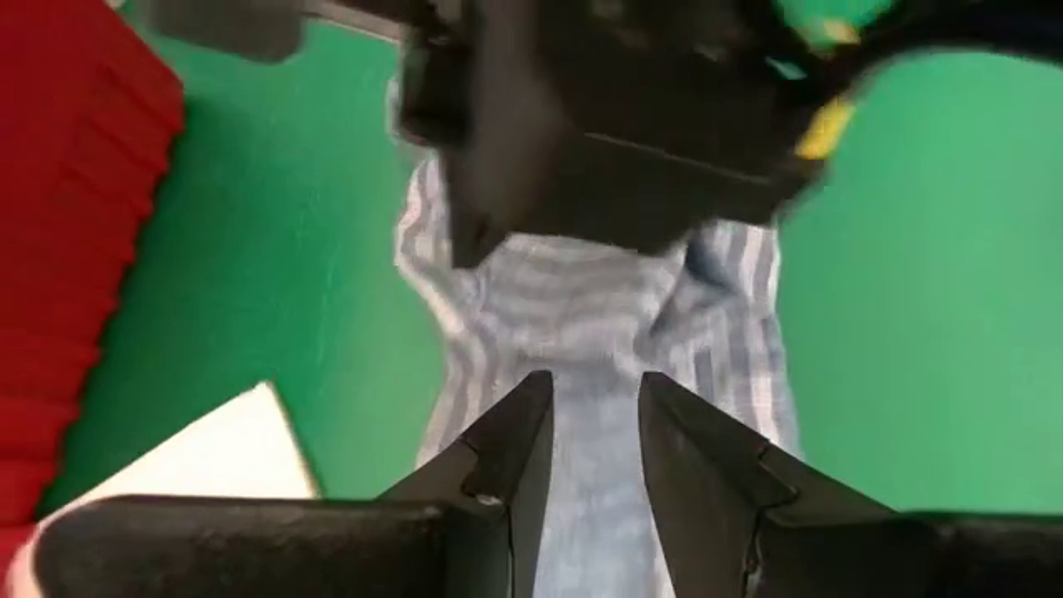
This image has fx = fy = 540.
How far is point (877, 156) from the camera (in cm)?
29.1
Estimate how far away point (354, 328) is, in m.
0.302
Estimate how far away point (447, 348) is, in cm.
26.2
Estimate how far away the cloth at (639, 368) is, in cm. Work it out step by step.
Real size ~ 15.6 cm
Edge pixels: (443, 388), (782, 354)
Size in pixels = sqrt((782 - 443)**2 + (388 - 354)**2) = 341 px
Depth = focal length * real size / size in pixels = 540 * 15.6 / 341 = 24.7 cm
